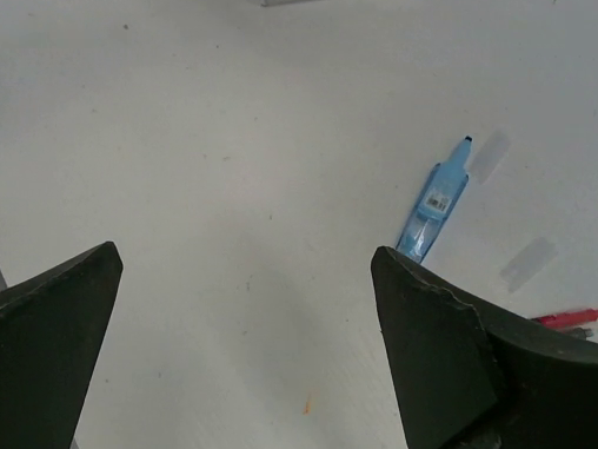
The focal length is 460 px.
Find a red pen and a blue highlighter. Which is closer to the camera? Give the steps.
Red pen: pixel (565, 319), depth ≈ 29.3 cm
Blue highlighter: pixel (445, 184), depth ≈ 33.7 cm
Depths: 29.3 < 33.7
Closer to the camera: red pen
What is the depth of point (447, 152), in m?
0.363
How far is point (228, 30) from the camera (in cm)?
45.0
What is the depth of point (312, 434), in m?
0.291
